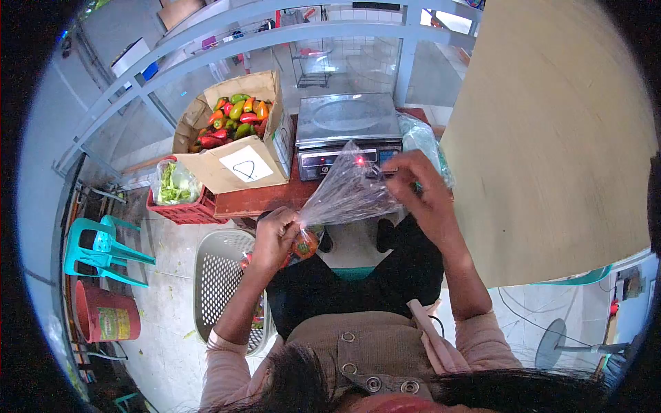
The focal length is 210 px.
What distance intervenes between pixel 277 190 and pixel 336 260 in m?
0.50

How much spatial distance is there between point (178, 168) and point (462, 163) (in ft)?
3.78

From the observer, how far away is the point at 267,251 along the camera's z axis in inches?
12.66

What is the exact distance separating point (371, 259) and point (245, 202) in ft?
2.03

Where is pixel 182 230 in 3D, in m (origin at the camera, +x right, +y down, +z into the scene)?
(-1.044, 0.188, 1.115)

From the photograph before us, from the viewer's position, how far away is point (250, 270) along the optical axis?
319 mm

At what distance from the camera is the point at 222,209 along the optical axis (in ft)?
2.26

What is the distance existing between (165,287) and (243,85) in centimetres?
130.6

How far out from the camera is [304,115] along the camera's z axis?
68.2 centimetres

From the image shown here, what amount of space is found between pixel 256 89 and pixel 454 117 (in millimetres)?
702

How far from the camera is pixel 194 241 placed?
110.0cm

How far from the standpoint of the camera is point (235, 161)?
1.723 ft

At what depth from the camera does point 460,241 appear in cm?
23.9

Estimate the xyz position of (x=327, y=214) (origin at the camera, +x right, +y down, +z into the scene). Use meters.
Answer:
(-0.022, 0.023, 0.402)

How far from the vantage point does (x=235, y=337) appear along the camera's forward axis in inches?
11.16

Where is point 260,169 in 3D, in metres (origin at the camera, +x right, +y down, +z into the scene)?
(-0.237, -0.098, 0.595)

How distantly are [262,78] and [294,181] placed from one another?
0.40 m

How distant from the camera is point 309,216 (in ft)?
1.28
